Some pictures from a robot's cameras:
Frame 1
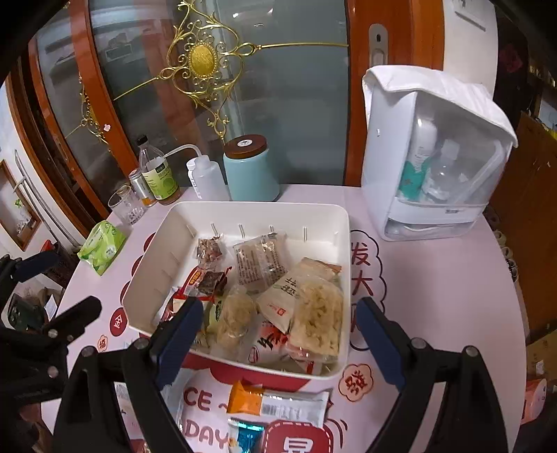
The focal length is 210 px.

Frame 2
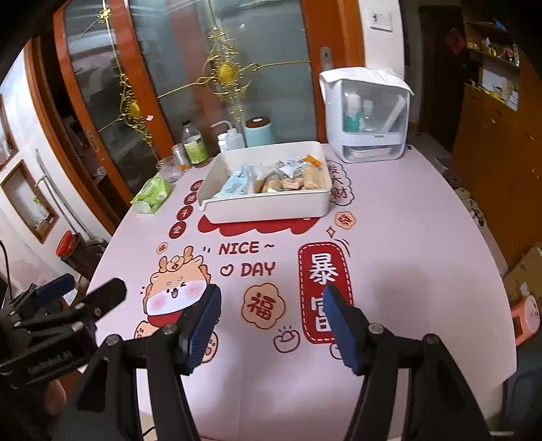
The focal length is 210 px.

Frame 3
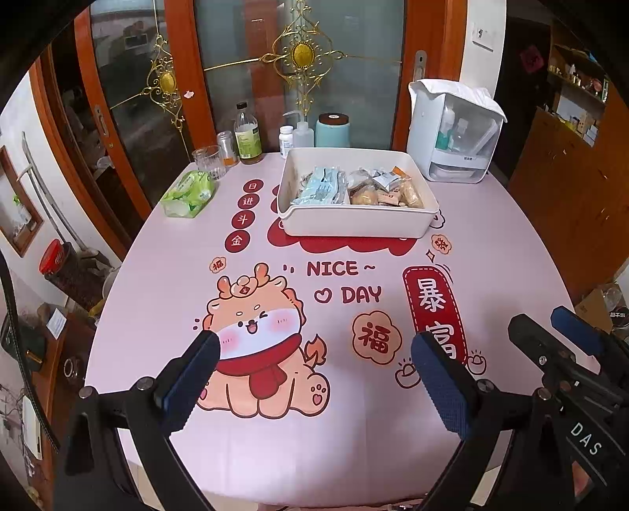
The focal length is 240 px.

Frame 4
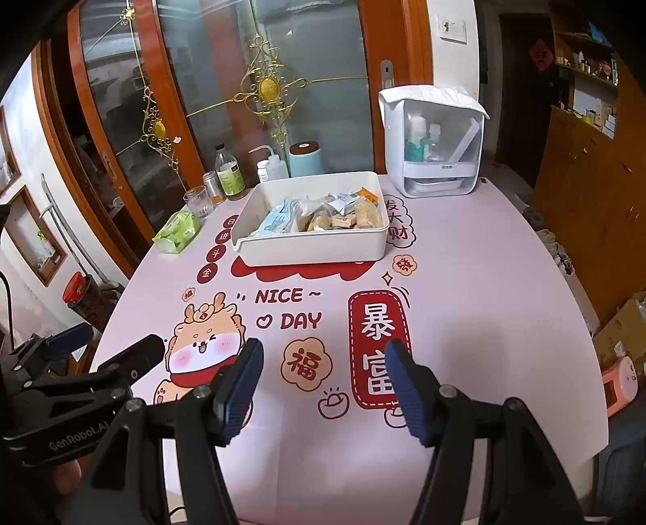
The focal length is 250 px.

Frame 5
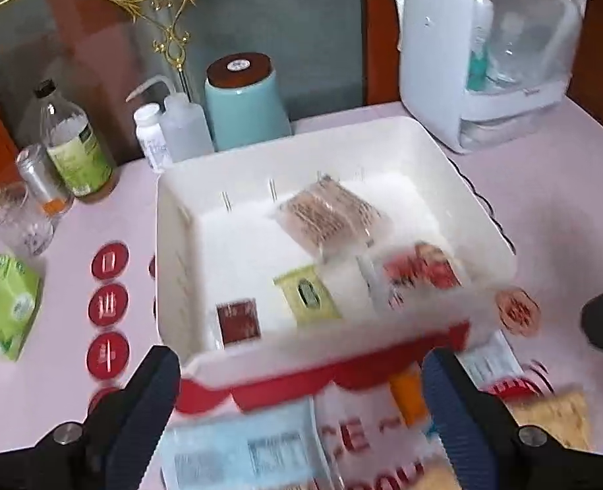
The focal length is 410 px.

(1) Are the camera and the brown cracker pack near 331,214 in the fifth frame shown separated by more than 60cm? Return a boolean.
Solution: false
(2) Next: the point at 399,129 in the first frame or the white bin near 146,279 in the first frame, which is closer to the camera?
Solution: The point at 399,129 in the first frame sits closer.
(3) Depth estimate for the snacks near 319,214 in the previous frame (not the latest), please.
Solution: That's 49.9cm.
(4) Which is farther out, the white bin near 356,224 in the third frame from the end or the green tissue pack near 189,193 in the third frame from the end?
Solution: The green tissue pack, I'd say.
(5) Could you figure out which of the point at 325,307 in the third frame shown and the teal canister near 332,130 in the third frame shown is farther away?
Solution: The teal canister near 332,130 in the third frame shown is more distant.
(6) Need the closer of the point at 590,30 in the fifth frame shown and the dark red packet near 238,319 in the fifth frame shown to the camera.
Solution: Looks like the dark red packet near 238,319 in the fifth frame shown.
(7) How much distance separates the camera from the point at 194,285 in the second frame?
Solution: 40.6cm.
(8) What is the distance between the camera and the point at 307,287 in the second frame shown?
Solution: Maybe 36.7cm.
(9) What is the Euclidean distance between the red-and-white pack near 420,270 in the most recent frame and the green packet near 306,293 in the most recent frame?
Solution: ~11.5cm
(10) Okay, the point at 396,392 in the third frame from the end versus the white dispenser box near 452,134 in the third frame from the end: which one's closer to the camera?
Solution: I'd say the point at 396,392 in the third frame from the end.
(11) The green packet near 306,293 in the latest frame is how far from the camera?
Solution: Looks like 40.6cm.
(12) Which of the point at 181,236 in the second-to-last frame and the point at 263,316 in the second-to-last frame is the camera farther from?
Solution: The point at 181,236 in the second-to-last frame, by depth.
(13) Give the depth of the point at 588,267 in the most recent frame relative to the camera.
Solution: It's about 40.5cm away.
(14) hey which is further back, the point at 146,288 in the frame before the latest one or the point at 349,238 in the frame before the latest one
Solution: The point at 146,288 in the frame before the latest one sits farther back.
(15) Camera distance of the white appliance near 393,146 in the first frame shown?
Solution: Around 23.4cm.
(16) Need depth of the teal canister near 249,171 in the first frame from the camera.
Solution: Its depth is about 38.5cm.
